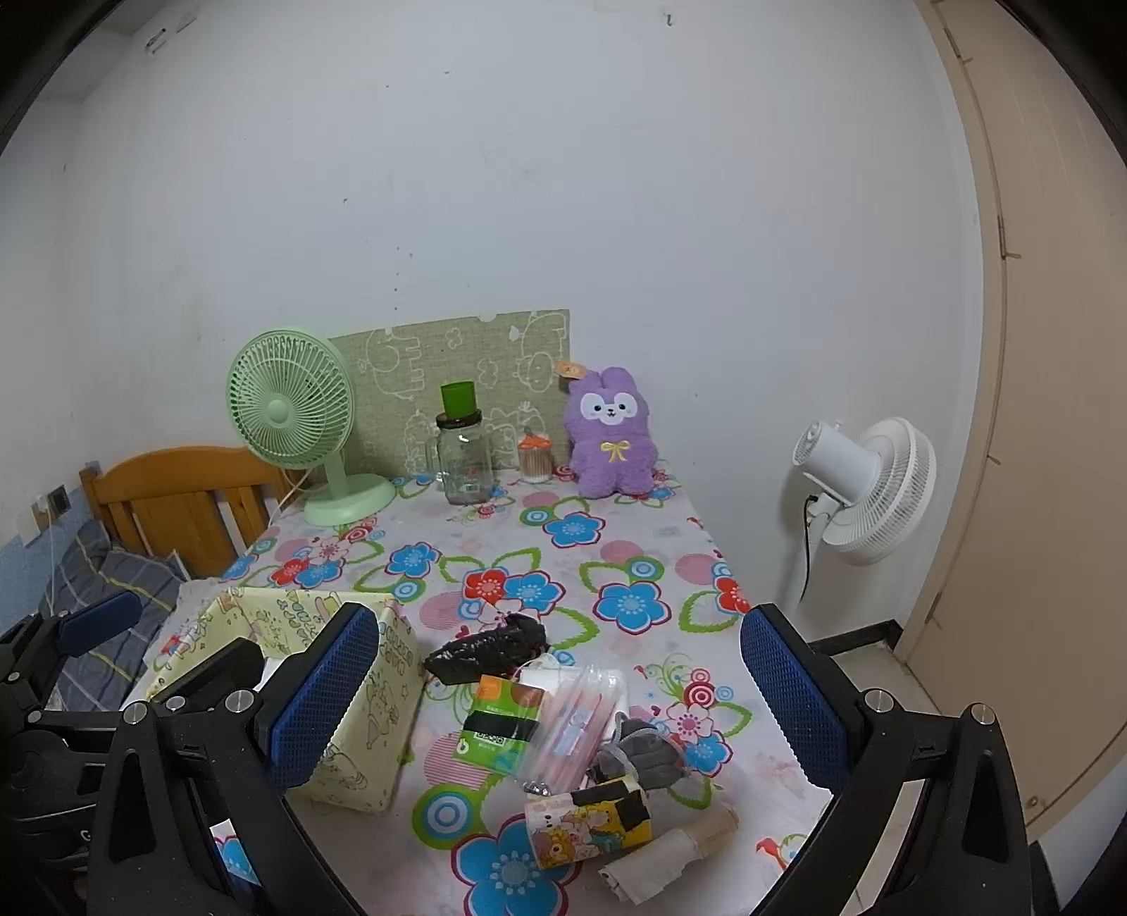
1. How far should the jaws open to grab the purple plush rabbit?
around 12 cm
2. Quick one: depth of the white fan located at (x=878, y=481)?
around 61 cm
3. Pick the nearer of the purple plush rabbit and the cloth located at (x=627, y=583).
the cloth
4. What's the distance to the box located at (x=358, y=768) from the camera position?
around 21 cm
